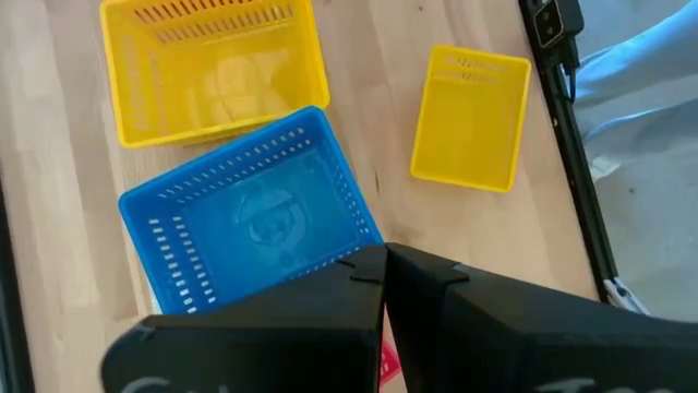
Hey, which is nearer the camera, the point at (x=32, y=349) or the point at (x=205, y=169)?
Looks like the point at (x=205, y=169).

Say which is more distant from the camera: the point at (x=98, y=234) or the point at (x=352, y=264).
The point at (x=98, y=234), by depth.

how far away is the point at (x=627, y=300) from the point at (x=352, y=264)
Answer in mm.
Roughly 477mm.

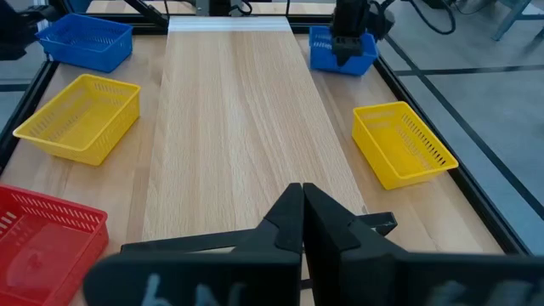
Hey, which is nearer the camera, the point at (x=497, y=188) or the point at (x=77, y=52)?
Looks like the point at (x=77, y=52).

Say which is more distant from the camera: the point at (x=117, y=132) or the point at (x=233, y=99).
The point at (x=117, y=132), by depth.

how far away is the point at (x=497, y=188) from the point at (x=507, y=222)
Answer in mm.
Roughly 1355mm.

